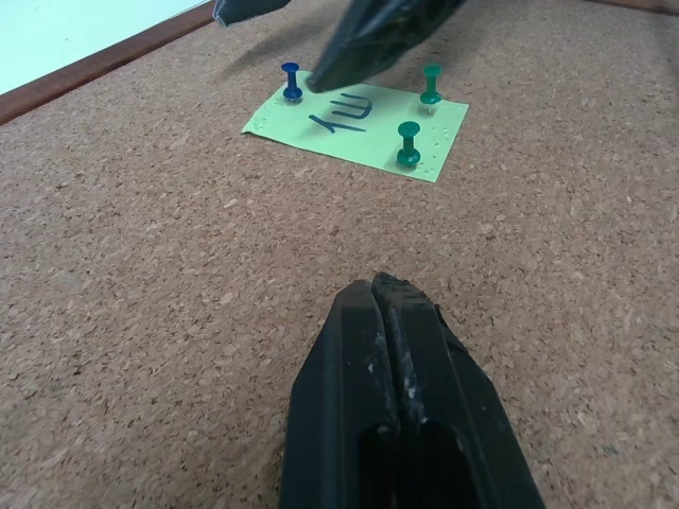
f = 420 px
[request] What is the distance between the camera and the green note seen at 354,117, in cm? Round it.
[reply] Around 16 centimetres
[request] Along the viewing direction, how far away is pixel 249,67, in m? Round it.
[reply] Around 0.19 metres
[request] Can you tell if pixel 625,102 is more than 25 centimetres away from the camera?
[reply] Nope
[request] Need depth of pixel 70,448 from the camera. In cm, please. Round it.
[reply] Around 9 centimetres
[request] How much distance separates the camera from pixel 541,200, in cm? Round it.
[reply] Around 13 centimetres
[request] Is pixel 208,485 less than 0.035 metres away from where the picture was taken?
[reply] Nope
